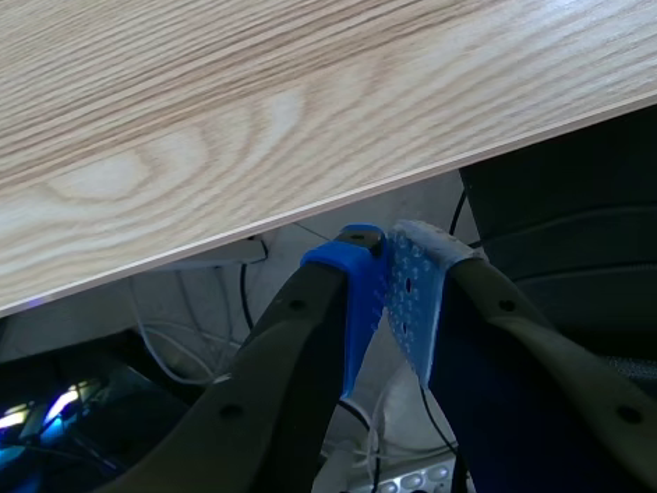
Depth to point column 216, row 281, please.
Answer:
40.1 inches from the camera.
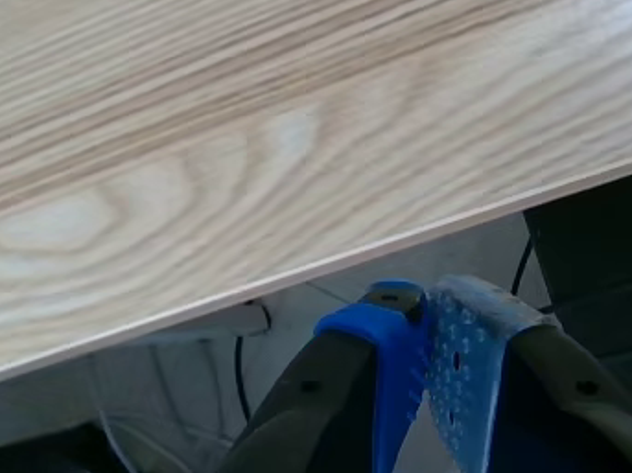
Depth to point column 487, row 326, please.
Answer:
4.1 inches from the camera.
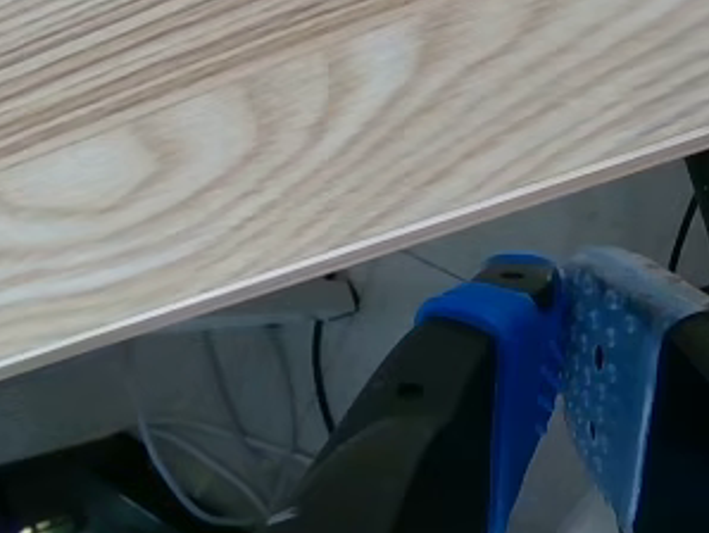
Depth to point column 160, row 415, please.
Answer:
42.6 inches from the camera.
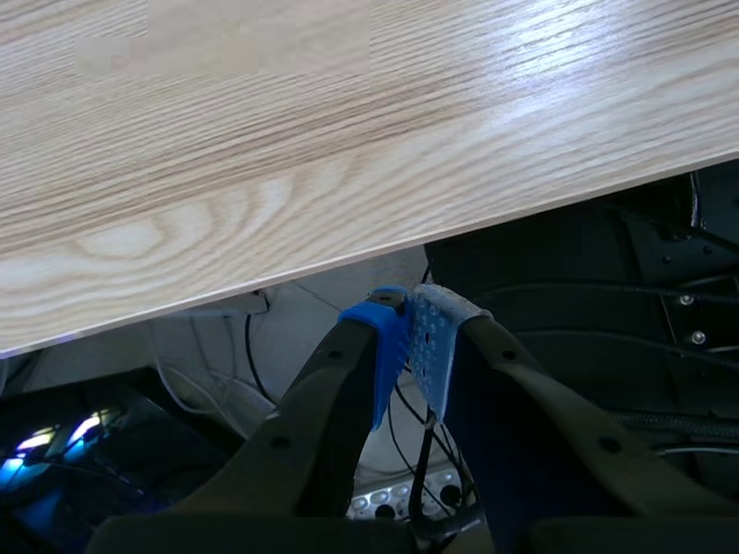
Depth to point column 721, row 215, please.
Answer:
13.7 inches from the camera.
